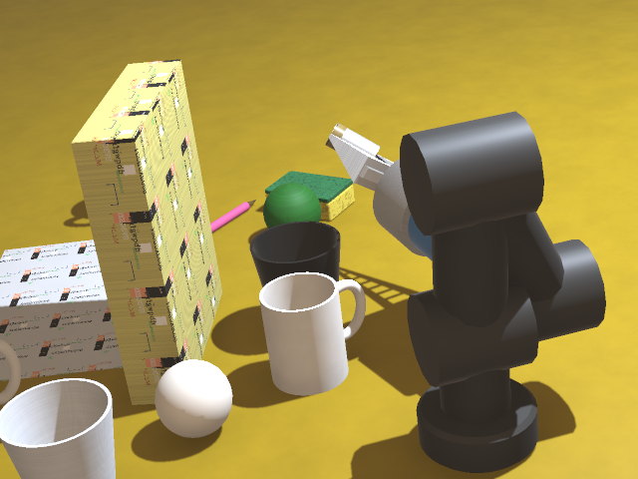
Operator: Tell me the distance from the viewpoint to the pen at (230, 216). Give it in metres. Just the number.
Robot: 1.35
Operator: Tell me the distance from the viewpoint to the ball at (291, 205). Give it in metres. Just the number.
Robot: 1.25
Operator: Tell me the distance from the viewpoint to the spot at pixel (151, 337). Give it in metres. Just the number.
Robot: 0.99
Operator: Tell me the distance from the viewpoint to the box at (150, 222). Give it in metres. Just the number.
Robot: 0.93
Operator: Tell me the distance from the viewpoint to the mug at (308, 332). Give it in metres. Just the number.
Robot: 0.98
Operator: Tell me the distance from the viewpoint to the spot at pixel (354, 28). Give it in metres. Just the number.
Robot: 2.03
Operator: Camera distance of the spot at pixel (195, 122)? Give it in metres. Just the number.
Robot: 1.68
